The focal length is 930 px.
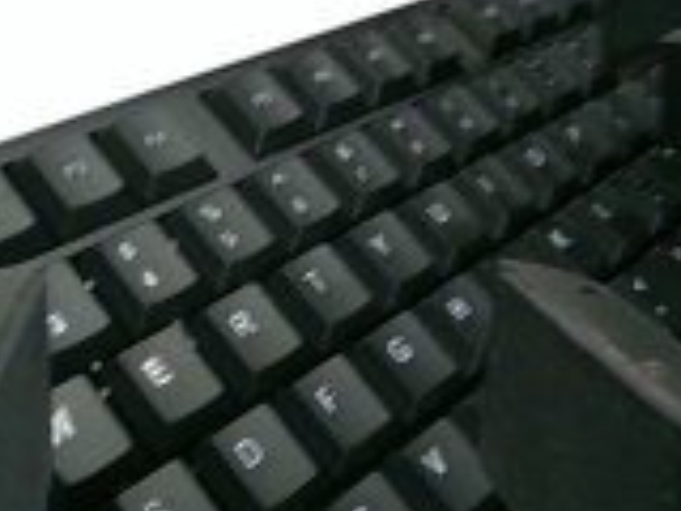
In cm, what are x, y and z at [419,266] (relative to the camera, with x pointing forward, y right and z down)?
(18.4, 1.5, 0.2)

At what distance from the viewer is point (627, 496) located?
0.083 meters

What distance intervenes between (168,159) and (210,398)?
0.049 meters

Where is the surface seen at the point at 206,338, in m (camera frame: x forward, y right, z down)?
(0.155, -0.023, 0.014)

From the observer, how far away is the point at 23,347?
0.084 metres

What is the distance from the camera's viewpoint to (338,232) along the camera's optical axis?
186 mm

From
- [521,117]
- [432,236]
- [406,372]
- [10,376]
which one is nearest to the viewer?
[10,376]

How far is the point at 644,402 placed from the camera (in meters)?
0.079

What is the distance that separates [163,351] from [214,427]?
1.5 cm

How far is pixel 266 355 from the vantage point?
156 millimetres

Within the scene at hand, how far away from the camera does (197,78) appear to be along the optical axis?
0.193 m

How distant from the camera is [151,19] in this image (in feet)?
0.758

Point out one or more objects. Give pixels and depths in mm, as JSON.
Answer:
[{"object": "letter keys", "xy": [317, 317], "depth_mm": 166}]

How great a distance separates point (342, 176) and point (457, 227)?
0.026 metres

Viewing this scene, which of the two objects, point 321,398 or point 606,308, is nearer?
point 606,308

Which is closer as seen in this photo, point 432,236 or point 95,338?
point 95,338

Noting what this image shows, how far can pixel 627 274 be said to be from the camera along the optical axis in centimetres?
21.2
